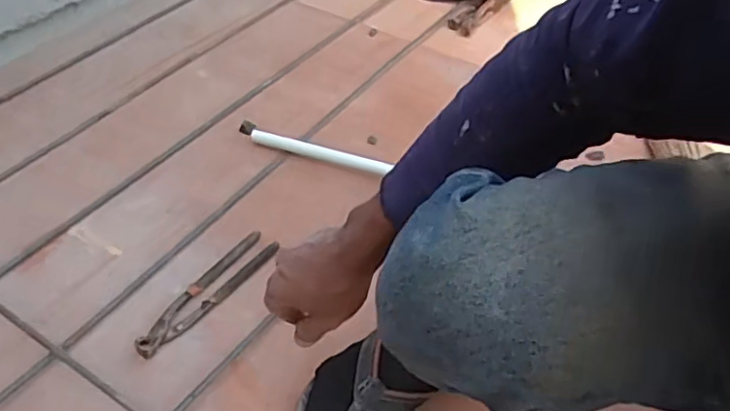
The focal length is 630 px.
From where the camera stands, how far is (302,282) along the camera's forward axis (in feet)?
1.776

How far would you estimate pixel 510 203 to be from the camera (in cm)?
28.3

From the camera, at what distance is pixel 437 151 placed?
1.514 feet

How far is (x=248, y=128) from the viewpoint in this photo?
1.037 m

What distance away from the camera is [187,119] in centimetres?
111.4

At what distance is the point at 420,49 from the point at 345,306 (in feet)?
2.503

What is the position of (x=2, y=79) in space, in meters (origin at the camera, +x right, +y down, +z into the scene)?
(-0.679, -0.237, 1.181)

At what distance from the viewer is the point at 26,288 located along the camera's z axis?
812 mm

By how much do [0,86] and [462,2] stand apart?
2.987ft

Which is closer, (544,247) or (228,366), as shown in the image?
(544,247)

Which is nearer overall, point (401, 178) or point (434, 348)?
point (434, 348)

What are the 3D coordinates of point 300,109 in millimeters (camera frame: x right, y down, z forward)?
(-113, -169, 1103)

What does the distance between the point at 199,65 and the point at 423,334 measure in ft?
3.076

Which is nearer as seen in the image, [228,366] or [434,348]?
[434,348]

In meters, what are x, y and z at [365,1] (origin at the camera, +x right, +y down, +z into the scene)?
(0.001, -0.433, 1.338)

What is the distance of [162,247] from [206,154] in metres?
0.193

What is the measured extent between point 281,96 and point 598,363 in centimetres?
90.4

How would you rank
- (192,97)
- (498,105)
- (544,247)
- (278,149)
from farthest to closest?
(192,97) → (278,149) → (498,105) → (544,247)

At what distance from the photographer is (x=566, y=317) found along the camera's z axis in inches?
10.05

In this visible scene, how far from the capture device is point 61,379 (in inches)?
28.01

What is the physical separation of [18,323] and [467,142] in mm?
613

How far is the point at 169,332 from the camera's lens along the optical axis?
2.506ft

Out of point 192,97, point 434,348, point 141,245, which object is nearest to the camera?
point 434,348
